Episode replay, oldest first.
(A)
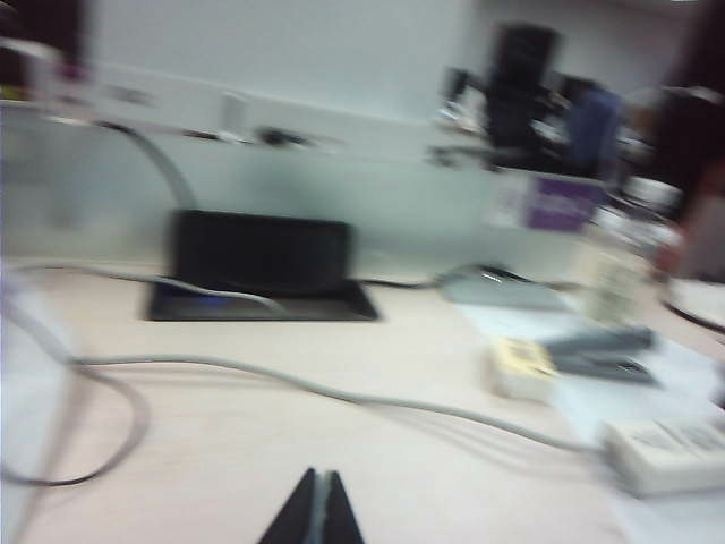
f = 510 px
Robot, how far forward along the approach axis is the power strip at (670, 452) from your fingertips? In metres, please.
0.216
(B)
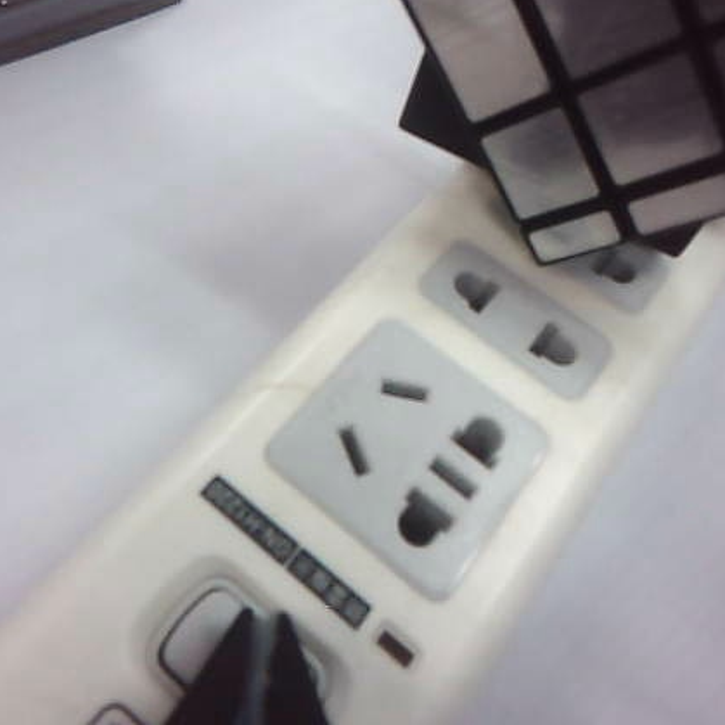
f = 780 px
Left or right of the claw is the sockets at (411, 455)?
right
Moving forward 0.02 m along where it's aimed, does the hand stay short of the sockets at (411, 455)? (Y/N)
Y
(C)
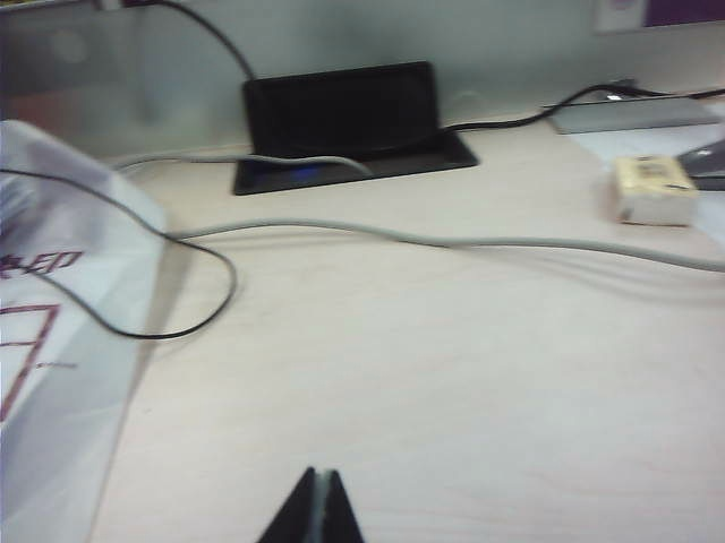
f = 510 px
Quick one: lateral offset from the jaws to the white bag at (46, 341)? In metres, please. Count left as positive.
0.192
